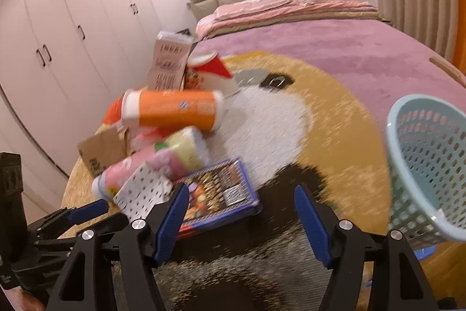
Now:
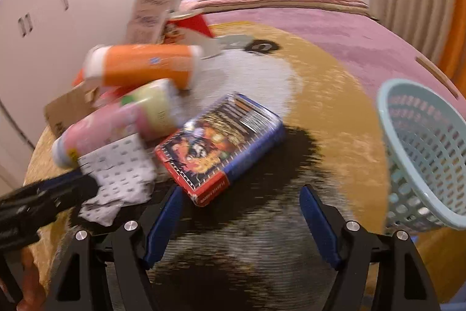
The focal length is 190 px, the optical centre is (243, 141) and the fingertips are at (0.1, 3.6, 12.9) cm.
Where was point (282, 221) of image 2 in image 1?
[294, 247]
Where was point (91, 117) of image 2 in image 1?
[129, 160]
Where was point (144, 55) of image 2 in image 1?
[173, 100]
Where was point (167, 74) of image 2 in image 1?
[195, 118]
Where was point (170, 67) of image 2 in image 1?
[197, 111]
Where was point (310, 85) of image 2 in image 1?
[321, 122]
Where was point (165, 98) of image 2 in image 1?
[193, 144]
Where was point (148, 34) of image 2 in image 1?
[171, 78]
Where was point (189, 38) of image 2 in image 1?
[209, 81]
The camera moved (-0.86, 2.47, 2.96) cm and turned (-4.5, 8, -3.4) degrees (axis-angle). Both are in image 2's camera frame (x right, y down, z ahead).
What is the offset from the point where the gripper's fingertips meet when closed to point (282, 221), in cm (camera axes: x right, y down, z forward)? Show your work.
In image 1: (294, 247)
Lens distortion: too large to triangulate
Estimated depth ≈ 11.3 cm
Right of the camera ≈ 2.5 cm
Down from the camera ≈ 5.2 cm
Offset = (right, down, depth) - fingertips = (2.5, 5.2, 11.3) - (0.1, 3.6, 12.9) = (2.4, 1.6, -1.6) cm
Would closing now pinch that exact spot? maybe
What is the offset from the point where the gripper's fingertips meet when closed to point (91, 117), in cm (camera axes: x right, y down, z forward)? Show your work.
In image 1: (129, 160)
Lens distortion: too large to triangulate
Estimated depth ≈ 13.6 cm
Right of the camera ≈ -14.4 cm
Down from the camera ≈ -2.2 cm
Offset = (right, down, depth) - fingertips = (-14.4, -2.2, 13.6) - (0.1, 3.6, 12.9) = (-14.5, -5.8, 0.7) cm
Would closing now pinch that exact spot? no
